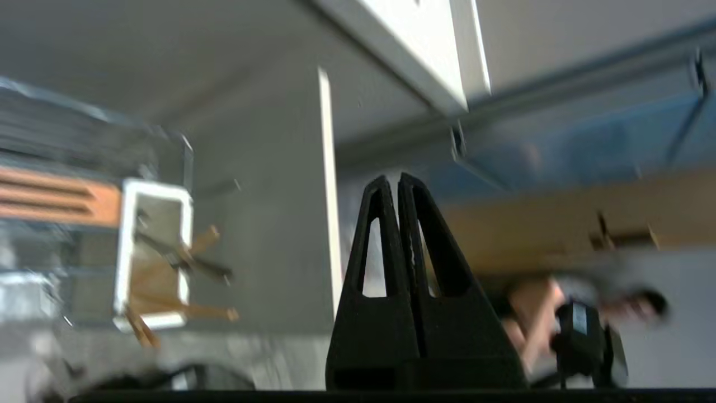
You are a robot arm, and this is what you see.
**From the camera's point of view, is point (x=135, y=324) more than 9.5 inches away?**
yes

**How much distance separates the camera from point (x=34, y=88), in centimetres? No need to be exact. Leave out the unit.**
51

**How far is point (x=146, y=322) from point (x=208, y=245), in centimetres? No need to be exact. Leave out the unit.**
12

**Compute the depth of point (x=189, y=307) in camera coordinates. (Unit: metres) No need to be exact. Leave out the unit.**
0.47

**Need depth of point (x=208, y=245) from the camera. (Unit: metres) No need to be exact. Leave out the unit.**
0.49

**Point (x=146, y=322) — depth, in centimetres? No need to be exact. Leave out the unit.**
42

